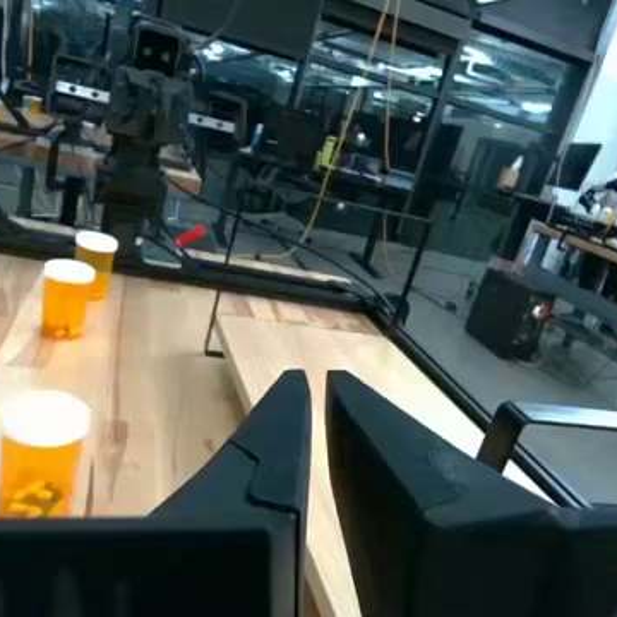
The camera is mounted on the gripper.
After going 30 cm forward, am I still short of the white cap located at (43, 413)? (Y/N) N
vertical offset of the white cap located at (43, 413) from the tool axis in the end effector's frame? Move 10.3 cm down.
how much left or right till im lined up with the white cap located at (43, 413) From here, 13.4 cm left.
